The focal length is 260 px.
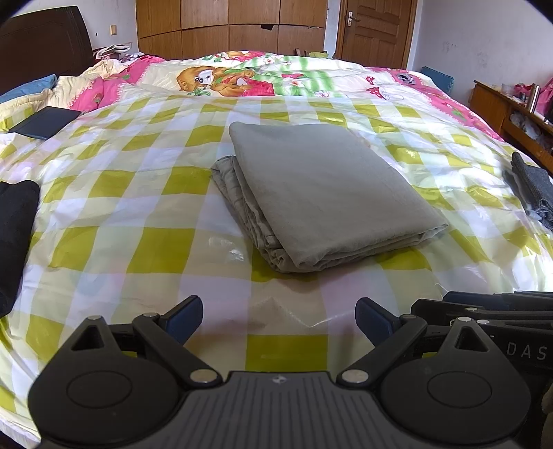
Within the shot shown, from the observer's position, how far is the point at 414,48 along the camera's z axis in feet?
6.968

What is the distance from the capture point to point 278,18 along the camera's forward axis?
1.596 metres

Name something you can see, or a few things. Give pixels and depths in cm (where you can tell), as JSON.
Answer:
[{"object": "yellow-and-white checked plastic sheet", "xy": [145, 214], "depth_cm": 24.9}, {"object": "dark garment", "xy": [15, 235]}, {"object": "grey pants", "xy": [321, 193], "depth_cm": 23.3}]

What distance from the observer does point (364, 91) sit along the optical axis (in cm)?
67.4

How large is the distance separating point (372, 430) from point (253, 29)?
2437 millimetres

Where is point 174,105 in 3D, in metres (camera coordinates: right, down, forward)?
(-0.219, -0.281, 0.465)

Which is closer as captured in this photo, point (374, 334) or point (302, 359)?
point (374, 334)

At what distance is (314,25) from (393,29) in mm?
1161

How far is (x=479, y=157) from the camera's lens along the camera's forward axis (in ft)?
1.392

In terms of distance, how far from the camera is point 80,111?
22.52 inches

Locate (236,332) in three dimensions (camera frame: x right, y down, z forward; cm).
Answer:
(-2.8, 6.4, 16.8)

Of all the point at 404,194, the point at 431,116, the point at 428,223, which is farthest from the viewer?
the point at 431,116

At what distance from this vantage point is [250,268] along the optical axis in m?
0.213

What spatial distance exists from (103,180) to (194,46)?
86.33 inches

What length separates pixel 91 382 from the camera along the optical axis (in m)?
0.046

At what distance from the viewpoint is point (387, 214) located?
8.89 inches

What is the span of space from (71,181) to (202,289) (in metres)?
0.301

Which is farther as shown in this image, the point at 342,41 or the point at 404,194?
the point at 342,41
